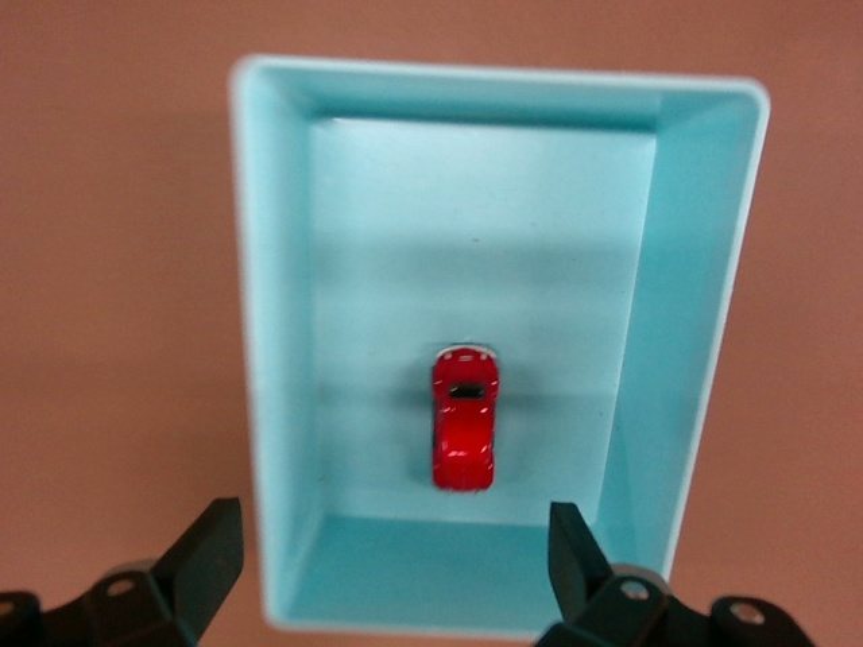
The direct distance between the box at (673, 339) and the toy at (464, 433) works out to 14 centimetres.
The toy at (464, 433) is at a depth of 34 centimetres.
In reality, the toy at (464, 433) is 4 centimetres wide.
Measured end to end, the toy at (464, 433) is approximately 10 centimetres.
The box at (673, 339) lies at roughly 30 centimetres from the camera.
